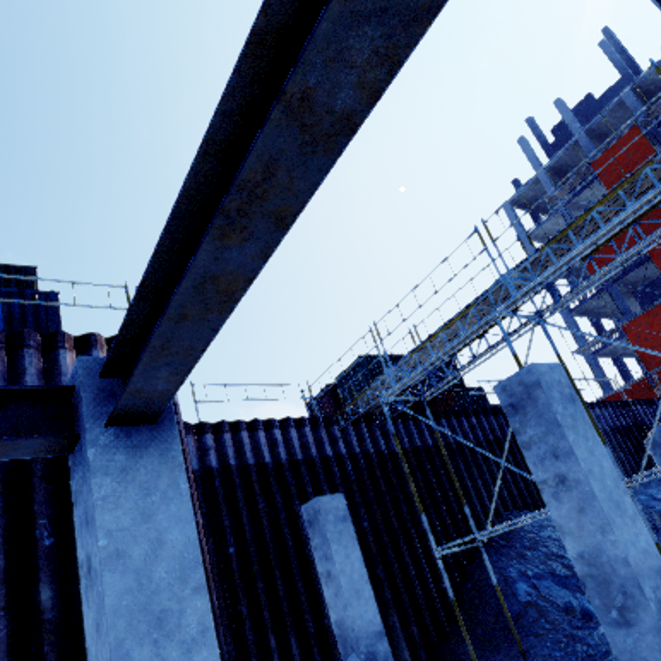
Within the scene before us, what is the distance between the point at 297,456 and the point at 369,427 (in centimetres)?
299

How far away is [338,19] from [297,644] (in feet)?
42.7

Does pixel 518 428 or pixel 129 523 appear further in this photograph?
pixel 518 428

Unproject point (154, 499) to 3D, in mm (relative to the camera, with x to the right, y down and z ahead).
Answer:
(-1121, 1079, 3341)

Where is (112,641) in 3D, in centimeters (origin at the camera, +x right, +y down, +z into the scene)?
(-119, 170, 279)

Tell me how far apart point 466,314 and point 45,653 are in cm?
1010

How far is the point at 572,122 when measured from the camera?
156 feet

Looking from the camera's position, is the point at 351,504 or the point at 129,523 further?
the point at 351,504

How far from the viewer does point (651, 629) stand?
5.30 metres

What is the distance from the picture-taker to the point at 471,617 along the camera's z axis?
1446 centimetres

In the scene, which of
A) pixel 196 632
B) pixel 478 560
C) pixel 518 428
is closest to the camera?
pixel 196 632

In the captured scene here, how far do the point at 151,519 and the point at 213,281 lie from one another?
1716 millimetres

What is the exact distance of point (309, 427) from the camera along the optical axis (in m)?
15.4

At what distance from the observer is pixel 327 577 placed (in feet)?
31.1

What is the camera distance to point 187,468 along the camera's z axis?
8.64 m

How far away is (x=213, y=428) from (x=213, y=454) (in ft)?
2.58

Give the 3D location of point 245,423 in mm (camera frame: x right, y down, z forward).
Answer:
(-2317, 2555, 14434)

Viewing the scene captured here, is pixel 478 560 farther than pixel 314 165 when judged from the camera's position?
Yes

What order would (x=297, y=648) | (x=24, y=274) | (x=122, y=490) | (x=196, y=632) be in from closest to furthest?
1. (x=196, y=632)
2. (x=122, y=490)
3. (x=297, y=648)
4. (x=24, y=274)

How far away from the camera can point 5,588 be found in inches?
250

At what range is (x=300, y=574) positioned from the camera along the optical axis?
1290cm

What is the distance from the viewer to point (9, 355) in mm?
8112

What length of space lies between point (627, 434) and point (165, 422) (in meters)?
25.3
